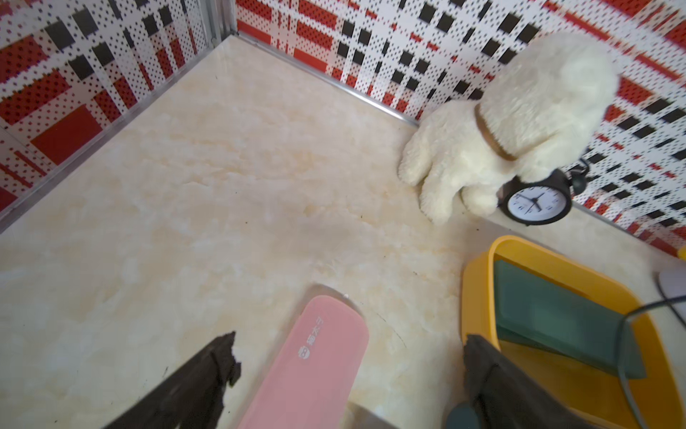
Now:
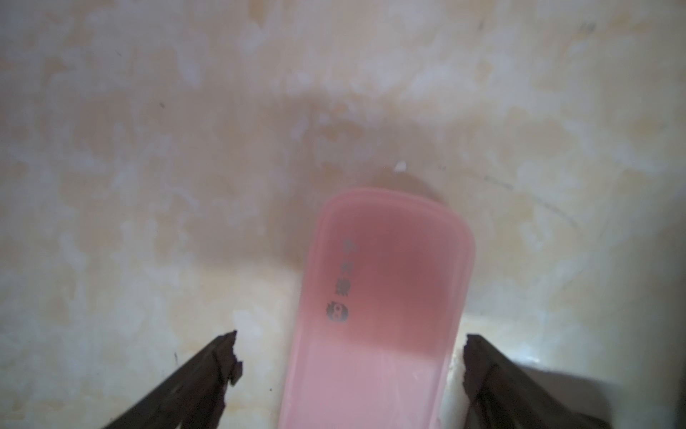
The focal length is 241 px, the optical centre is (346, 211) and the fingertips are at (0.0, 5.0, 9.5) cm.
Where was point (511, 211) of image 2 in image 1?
[384, 332]
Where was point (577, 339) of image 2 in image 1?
[402, 406]
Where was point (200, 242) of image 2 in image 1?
[230, 296]
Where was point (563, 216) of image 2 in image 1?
[402, 341]
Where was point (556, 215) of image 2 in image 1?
[399, 339]
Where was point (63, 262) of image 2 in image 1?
[117, 275]
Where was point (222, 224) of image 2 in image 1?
[249, 290]
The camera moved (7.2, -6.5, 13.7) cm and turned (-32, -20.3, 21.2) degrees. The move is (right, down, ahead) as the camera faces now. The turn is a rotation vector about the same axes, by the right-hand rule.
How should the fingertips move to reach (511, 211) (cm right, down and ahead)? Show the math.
Match in image 1: (384, 332)
Lens distortion: small, but non-square pixels can throw off triangulation
Depth by eye ≈ 11.7 cm
Right of the camera = (x - centre x) · depth / focal length = (511 - 346) · 11.7 / 241 = 8.0 cm
Down from the camera = (y - centre y) · depth / focal length = (211 - 211) · 11.7 / 241 = 0.0 cm
From the fingertips = (right, down, depth) - fingertips = (8.0, 0.0, 11.7) - (0.0, 5.0, 9.5) = (8.0, -5.0, 2.2) cm
Would the fingertips close on that exact spot? no
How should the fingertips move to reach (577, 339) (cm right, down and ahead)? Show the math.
Match in image 1: (402, 406)
Lens distortion: small, but non-square pixels can throw off triangulation
Depth by eye ≈ 11.7 cm
Right of the camera ≈ 11.2 cm
Down from the camera ≈ 5.8 cm
From the fingertips = (right, down, depth) - fingertips = (11.2, 5.8, 11.7) - (0.0, 5.0, 9.5) = (11.2, 0.8, 2.2) cm
Would the fingertips close on that exact spot? no
